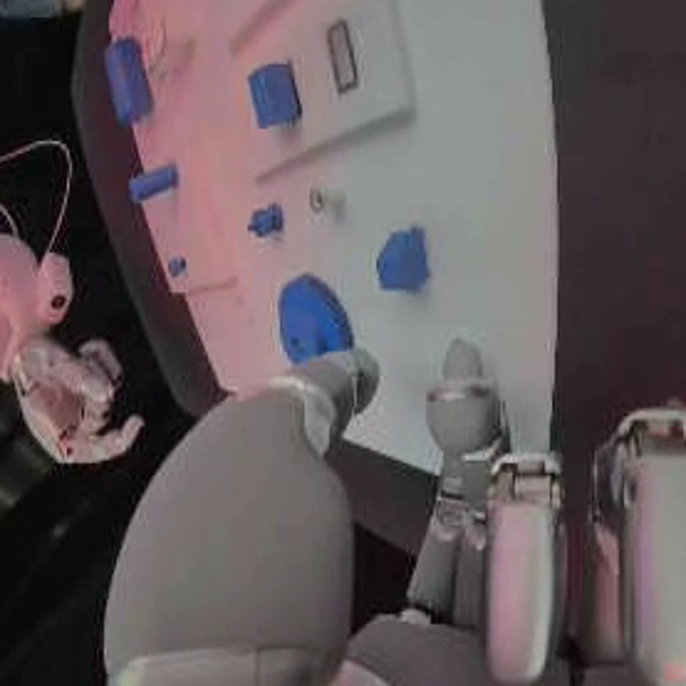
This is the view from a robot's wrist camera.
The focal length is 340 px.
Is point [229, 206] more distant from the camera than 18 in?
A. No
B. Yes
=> A
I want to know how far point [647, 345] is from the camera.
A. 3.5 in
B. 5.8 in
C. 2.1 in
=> A
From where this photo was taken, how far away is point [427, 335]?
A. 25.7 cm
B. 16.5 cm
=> B
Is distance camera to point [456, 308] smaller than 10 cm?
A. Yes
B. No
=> B
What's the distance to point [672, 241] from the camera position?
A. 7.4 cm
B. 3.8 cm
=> A
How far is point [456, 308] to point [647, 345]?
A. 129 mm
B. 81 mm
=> B
